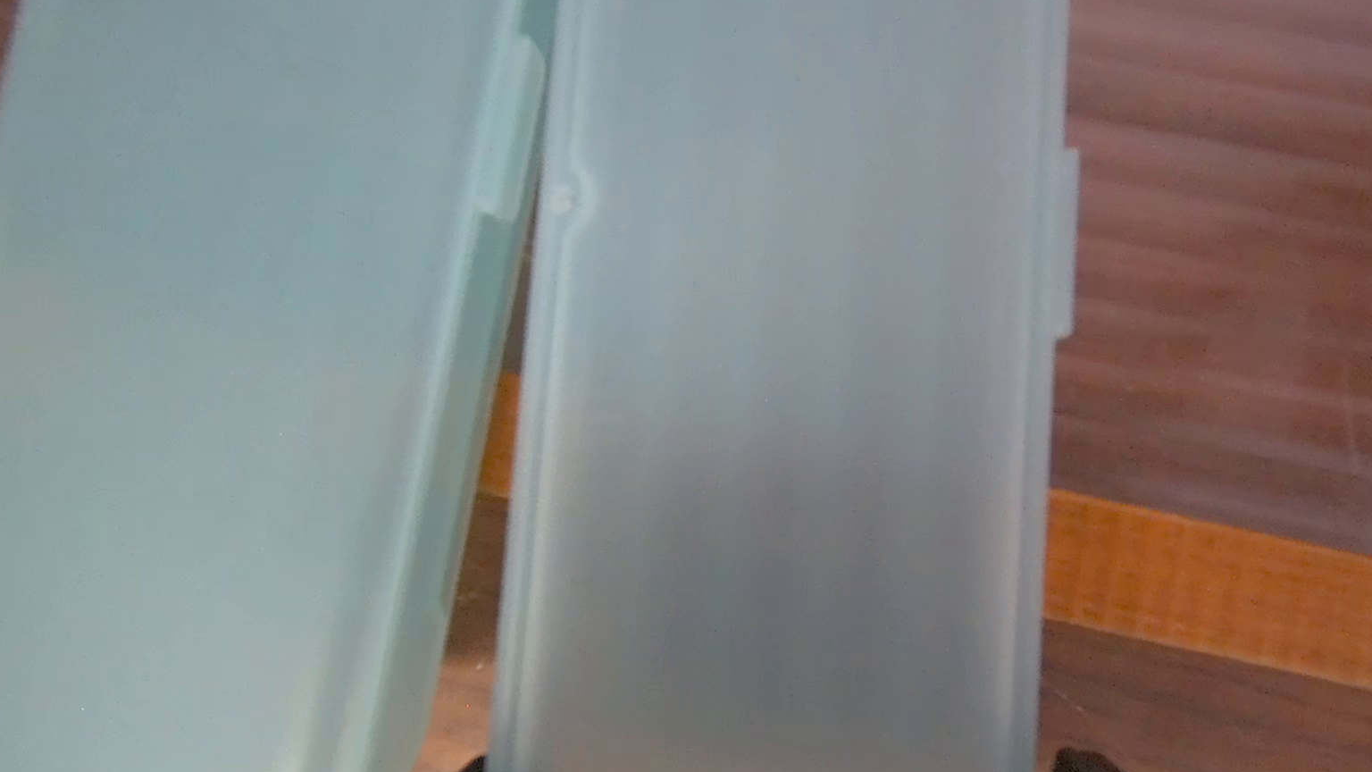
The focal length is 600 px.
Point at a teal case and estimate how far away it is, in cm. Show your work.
Location: (769, 465)
Edge pixels: (520, 426), (1048, 465)
Size in pixels = √((1048 − 520)² + (465 − 426)²) = 529 px
Physical size ≈ 7.6 cm
Depth = focal length × physical size / size in pixels = 600 × 7.6 / 529 = 8.6 cm
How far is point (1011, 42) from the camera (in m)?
0.09
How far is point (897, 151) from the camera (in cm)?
9.0
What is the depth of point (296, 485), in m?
0.09
